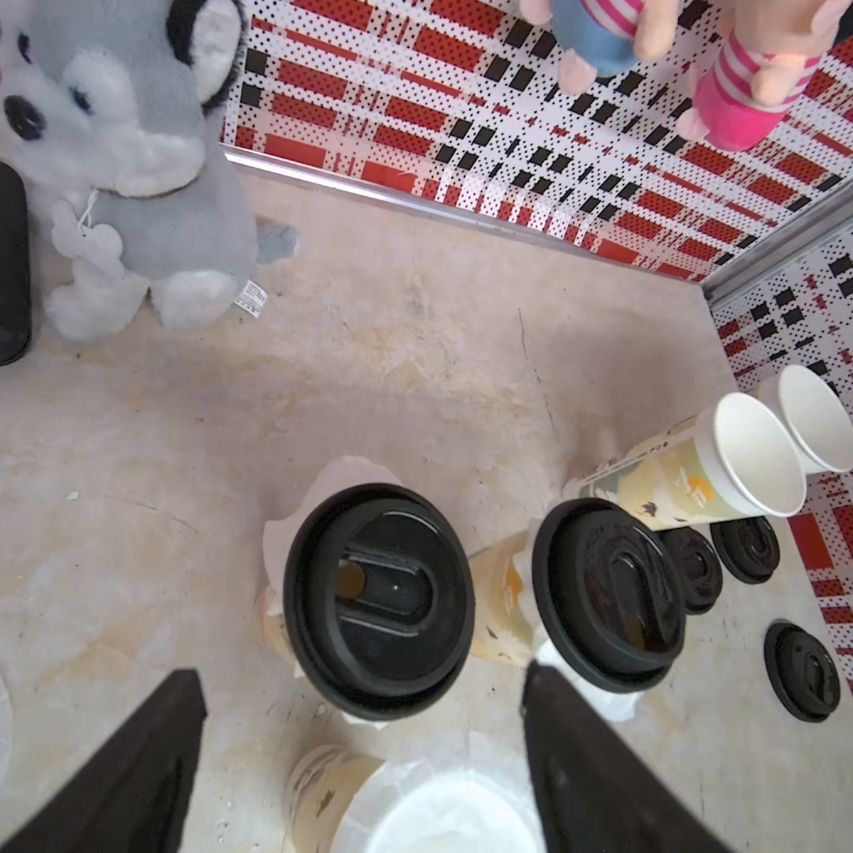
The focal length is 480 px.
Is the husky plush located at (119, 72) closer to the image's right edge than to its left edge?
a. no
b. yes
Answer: a
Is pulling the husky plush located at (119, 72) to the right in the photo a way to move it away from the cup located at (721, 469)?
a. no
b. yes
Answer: a
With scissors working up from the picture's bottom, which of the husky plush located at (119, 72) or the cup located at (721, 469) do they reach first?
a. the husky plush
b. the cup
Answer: b
